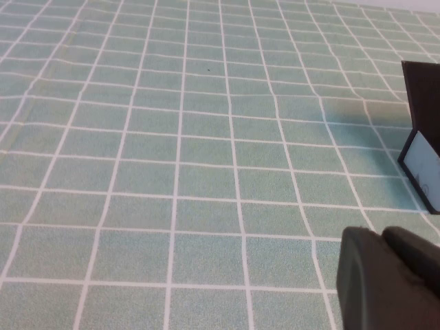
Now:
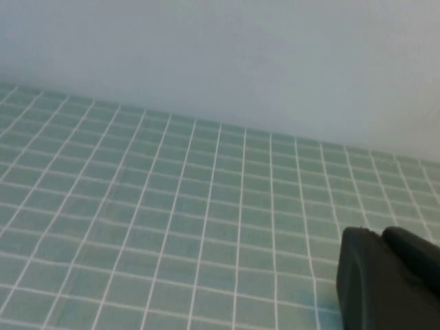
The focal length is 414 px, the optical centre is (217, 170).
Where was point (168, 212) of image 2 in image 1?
[139, 53]
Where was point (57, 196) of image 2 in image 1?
[1, 44]
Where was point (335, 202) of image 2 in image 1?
[331, 40]
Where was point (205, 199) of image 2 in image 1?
[182, 43]
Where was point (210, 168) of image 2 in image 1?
[184, 19]
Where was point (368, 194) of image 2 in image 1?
[366, 34]
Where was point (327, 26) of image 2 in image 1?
out of view
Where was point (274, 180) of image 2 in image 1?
[259, 26]
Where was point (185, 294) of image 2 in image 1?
[170, 115]
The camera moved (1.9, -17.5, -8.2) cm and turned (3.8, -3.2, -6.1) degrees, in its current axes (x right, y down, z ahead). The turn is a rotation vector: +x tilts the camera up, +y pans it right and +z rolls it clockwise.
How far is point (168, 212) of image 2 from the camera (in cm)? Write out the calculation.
Same point in image 1: (139, 53)
Lens distortion: small
With the camera's turn undone = (139, 53) rotated by (-3.8, 3.2, 6.1) degrees = (175, 77)
Shift in y = 77 - 212 = -135 px
Pixels from centre = 77 - 170 = -93 px
Depth = (focal length * move down - pixels from centre * move ahead) / shift = (414 * (-17.5) - (-93) * (-8.2)) / (-135) = (-7245 - 762.6) / (-135) = -8007.6 / (-135) = 59.3 cm
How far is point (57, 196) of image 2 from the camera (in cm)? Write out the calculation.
Same point in image 1: (1, 44)
Lens distortion: small
With the camera's turn undone = (1, 44) rotated by (-3.8, 3.2, 6.1) degrees = (46, 56)
Shift in y = 56 - 196 = -140 px
Pixels from centre = 56 - 170 = -114 px
Depth = (focal length * move down - pixels from centre * move ahead) / shift = (414 * (-17.5) - (-114) * (-8.2)) / (-140) = (-7245 - 934.8) / (-140) = -8179.8 / (-140) = 58.4 cm
